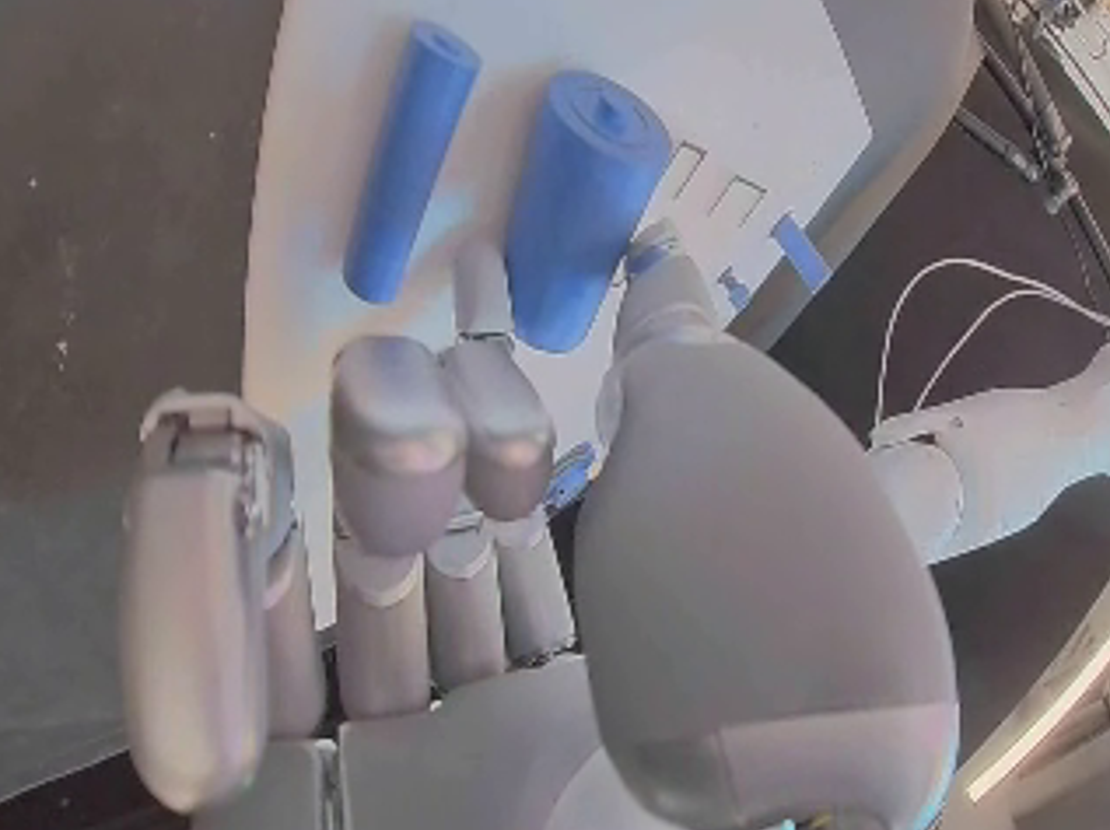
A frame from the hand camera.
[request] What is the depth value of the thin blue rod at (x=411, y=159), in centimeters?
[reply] Maybe 8.3 cm.
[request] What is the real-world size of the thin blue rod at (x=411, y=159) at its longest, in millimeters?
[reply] About 49 mm, I think.
